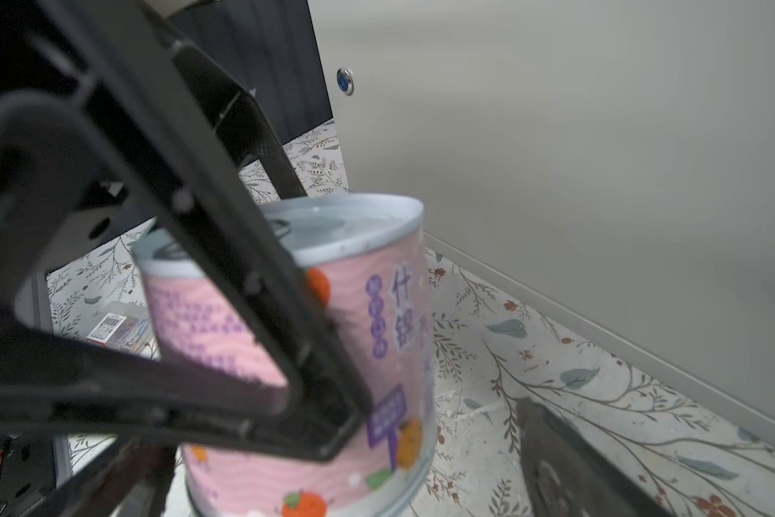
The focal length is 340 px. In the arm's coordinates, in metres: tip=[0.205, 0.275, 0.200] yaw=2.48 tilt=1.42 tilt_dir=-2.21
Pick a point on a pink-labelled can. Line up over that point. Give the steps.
Pink-labelled can: at (382, 310)
Going straight down, the gripper lands at: (347, 422)
Offset right in the image ≈ 0.014 m
Offset up in the image ≈ 0.000 m
Image right, in the arm's axes = (cos(yaw), sin(yaw)) = (cos(2.48), sin(2.48)) = (-0.789, 0.614)
Image up, in the arm's axes = (-sin(yaw), cos(yaw)) = (-0.614, -0.789)
Move = offset right * image right + offset up * image up = 0.014 * (-0.789, 0.614) + 0.000 * (-0.614, -0.789) = (-0.011, 0.009) m
Goal = tip + move = (0.205, 0.275) + (-0.011, 0.009) = (0.194, 0.284) m
Length of the move = sqrt((-0.011)^2 + 0.009^2) = 0.014 m
Already lined up (within 0.02 m)? 0.014 < 0.02, so yes
